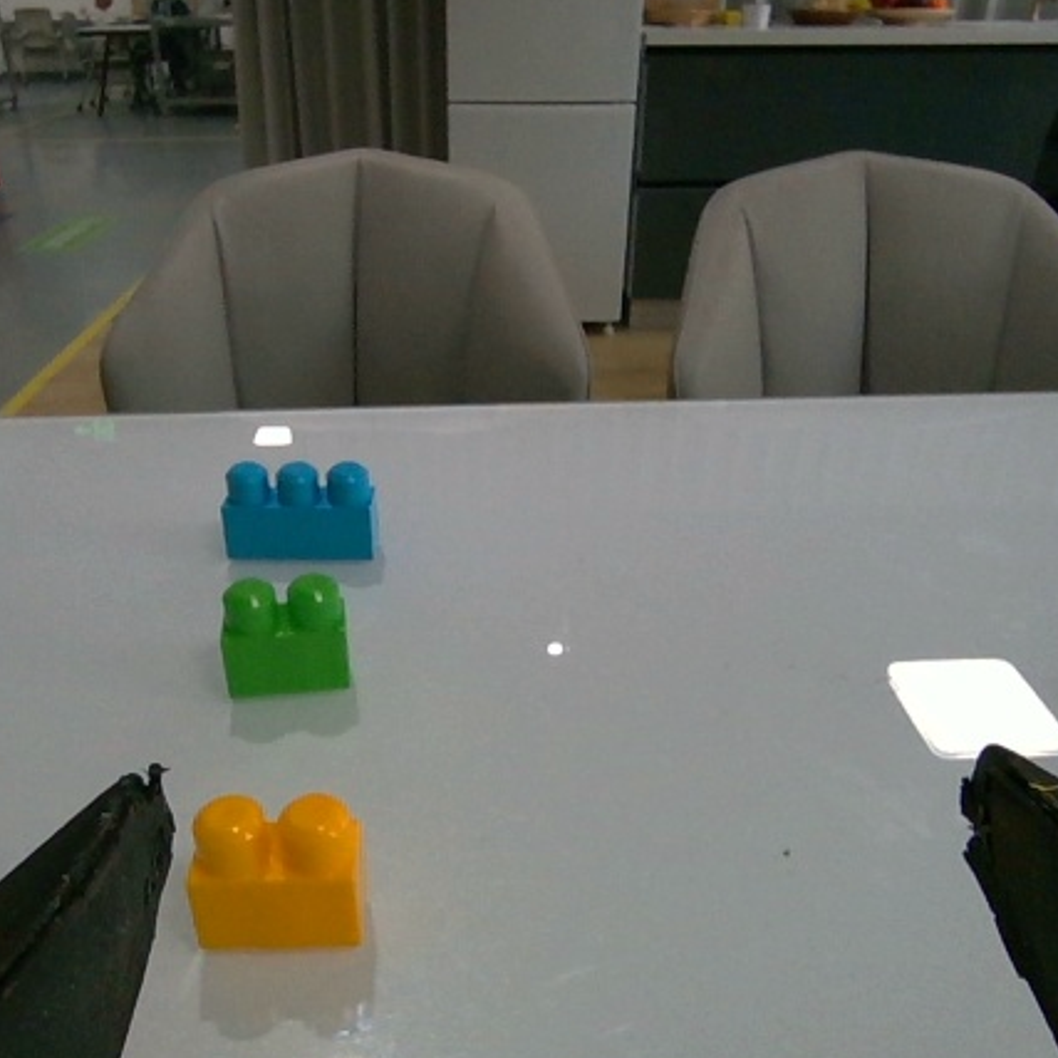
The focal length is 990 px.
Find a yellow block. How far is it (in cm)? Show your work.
Location: (278, 873)
Endpoints: (189, 875), (362, 870)
Size in the image = sqrt((362 - 189)**2 + (875 - 870)**2) = 173 px
True size ~ 6.5 cm
Distance = focal length * true size / size in the image = 990 * 6.5 / 173 = 37.2 cm
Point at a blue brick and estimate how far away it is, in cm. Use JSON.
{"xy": [298, 509], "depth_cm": 62.1}
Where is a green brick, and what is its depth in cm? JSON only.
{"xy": [283, 635], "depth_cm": 49.9}
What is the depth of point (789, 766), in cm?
47.0
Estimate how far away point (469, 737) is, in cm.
49.4
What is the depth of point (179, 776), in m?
0.472
